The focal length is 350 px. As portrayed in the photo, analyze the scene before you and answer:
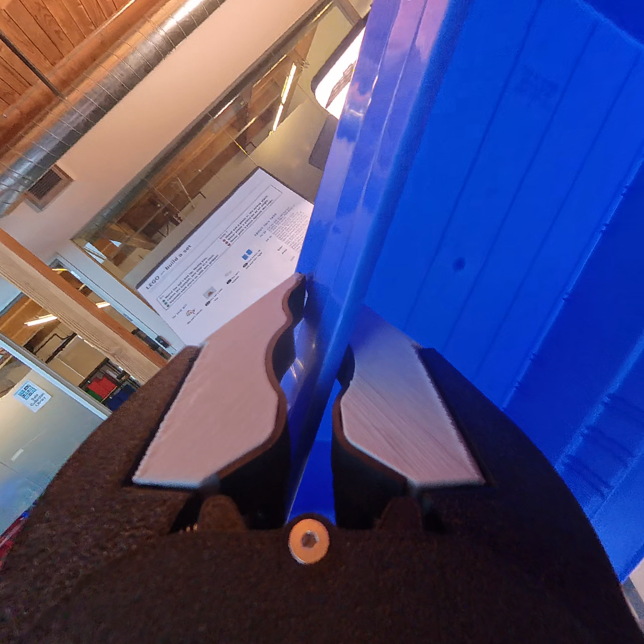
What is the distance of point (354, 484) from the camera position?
0.241 feet

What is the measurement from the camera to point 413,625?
1.76 inches

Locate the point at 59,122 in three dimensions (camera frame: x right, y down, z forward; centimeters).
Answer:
(-185.4, -140.7, 246.5)

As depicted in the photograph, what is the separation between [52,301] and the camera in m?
2.274

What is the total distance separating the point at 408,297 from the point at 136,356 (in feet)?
8.590

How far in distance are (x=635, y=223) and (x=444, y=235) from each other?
12.0cm

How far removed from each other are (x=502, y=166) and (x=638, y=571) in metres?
0.397

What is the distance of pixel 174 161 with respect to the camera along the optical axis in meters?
3.797

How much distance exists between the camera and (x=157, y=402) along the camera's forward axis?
79 millimetres

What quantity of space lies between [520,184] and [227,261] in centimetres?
43.1

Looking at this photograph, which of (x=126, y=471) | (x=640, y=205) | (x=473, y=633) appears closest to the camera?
(x=473, y=633)

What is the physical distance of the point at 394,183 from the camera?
0.080 m

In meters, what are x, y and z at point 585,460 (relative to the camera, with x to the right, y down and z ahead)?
(0.161, 0.085, 0.220)

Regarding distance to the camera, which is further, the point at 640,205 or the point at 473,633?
the point at 640,205

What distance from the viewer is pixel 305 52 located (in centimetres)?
443.2

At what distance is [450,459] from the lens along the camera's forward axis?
0.069 metres

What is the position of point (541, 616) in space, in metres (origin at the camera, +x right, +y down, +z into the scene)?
(0.028, 0.037, 0.046)

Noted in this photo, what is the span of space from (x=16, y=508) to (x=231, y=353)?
16.928ft

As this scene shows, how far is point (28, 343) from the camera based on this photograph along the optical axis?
3.959 metres

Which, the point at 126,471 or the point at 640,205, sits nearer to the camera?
the point at 126,471

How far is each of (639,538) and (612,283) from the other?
0.143 m

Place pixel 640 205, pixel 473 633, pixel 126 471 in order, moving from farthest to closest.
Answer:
pixel 640 205 → pixel 126 471 → pixel 473 633
